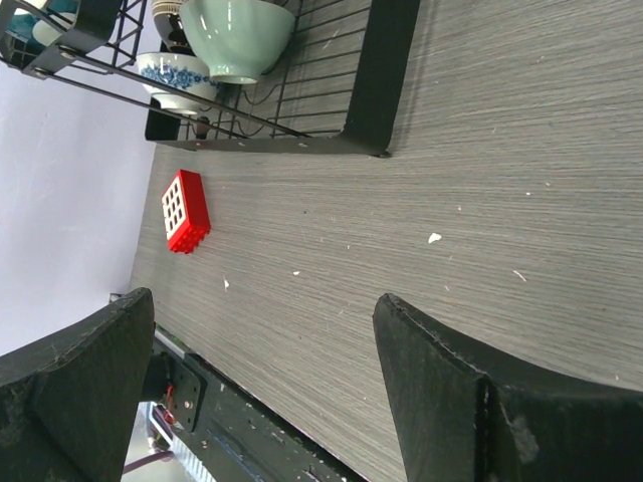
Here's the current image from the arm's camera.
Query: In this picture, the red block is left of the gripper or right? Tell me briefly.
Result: Left, no doubt.
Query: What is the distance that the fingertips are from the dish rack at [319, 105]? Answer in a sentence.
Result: The gap is 32.2 cm.
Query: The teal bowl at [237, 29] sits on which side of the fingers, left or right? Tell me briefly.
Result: Left!
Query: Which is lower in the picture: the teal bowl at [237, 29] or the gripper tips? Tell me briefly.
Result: The gripper tips are lower in the picture.
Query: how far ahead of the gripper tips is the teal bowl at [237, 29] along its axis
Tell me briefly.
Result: 33.5 cm or so.
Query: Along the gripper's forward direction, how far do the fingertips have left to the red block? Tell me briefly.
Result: About 29.8 cm along the axis.
